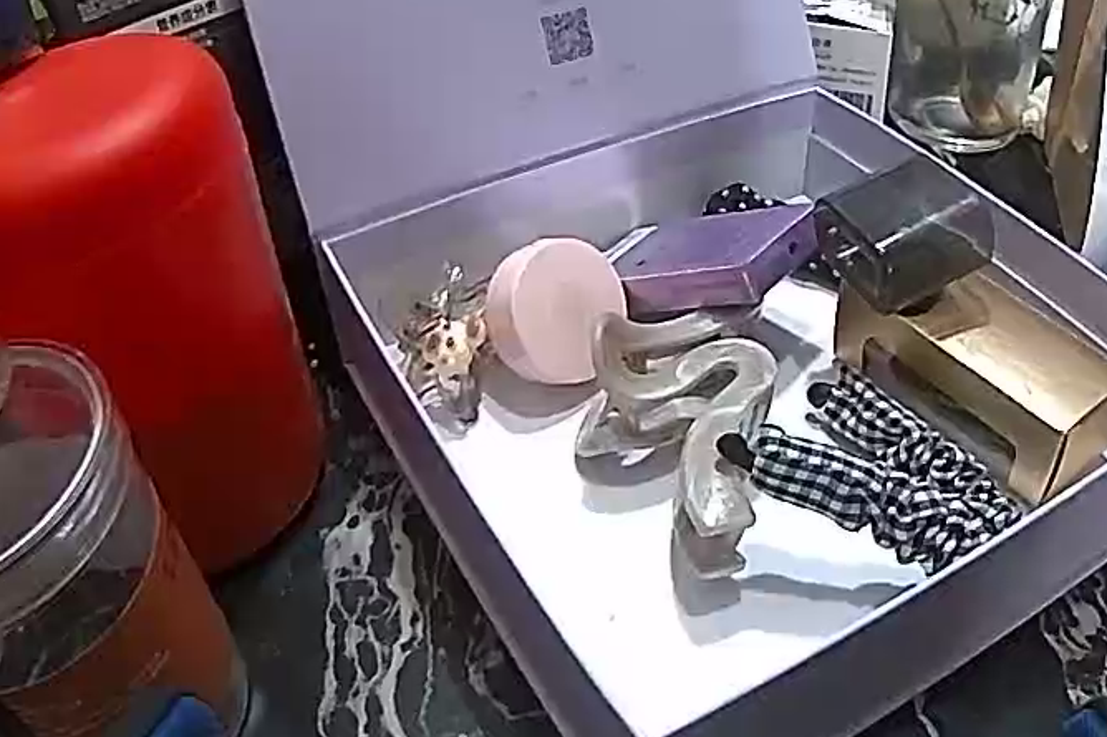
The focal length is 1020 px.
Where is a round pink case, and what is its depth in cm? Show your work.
Position in the image: (554, 310)
Endpoints: (517, 376), (585, 240)
Size in the image = sqrt((585 - 517)^2 + (376 - 240)^2) = 152 px
Real size: about 5.3 cm
Depth = focal length * real size / size in the image = 1020 * 5.3 / 152 = 35.6 cm
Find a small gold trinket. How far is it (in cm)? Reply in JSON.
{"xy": [446, 343], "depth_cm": 33.4}
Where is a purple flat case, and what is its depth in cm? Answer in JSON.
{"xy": [733, 260], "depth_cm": 32.8}
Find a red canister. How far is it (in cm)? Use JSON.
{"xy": [120, 277], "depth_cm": 23.0}
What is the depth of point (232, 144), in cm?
25.3
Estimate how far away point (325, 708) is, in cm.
27.4
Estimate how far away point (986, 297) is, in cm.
33.6
